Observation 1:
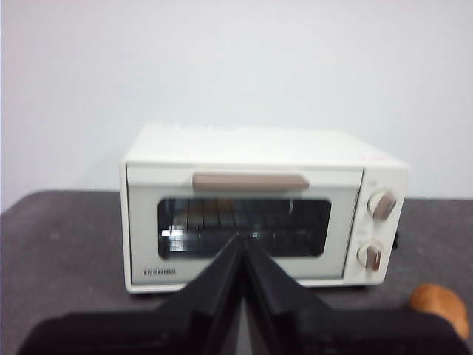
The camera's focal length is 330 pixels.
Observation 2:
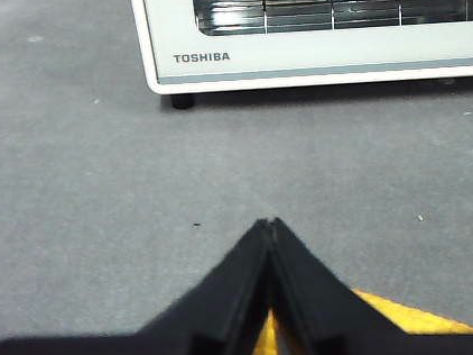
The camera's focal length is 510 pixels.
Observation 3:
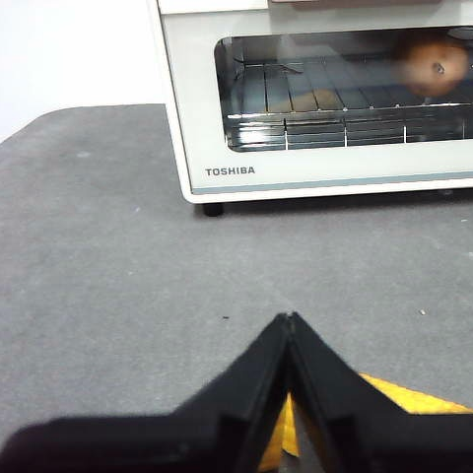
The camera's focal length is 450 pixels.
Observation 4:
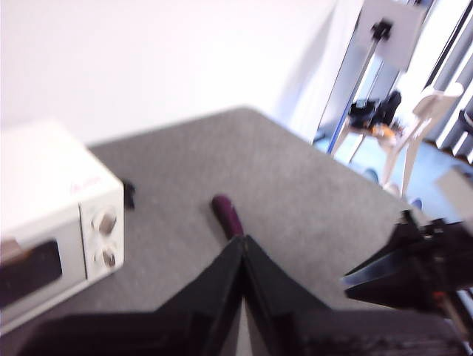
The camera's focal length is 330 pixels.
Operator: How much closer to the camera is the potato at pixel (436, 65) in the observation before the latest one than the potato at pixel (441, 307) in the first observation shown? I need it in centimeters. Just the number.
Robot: 6.2
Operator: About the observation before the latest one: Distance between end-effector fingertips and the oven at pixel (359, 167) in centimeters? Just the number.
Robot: 28.4
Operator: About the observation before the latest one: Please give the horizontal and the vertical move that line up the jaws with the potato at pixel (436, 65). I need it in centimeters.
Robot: right by 11.2 and up by 7.4
